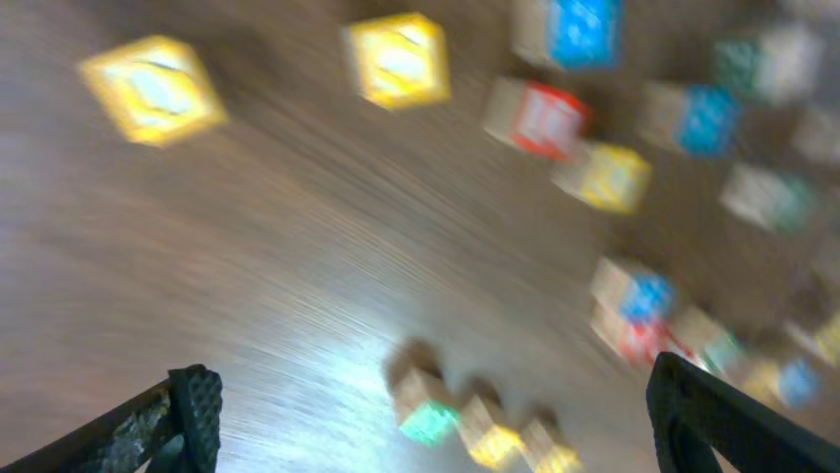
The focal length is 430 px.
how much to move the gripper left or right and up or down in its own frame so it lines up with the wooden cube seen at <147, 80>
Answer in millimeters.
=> 99 millimeters to the left, 56 millimeters up
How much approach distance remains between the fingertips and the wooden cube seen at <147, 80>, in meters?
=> about 0.093 meters
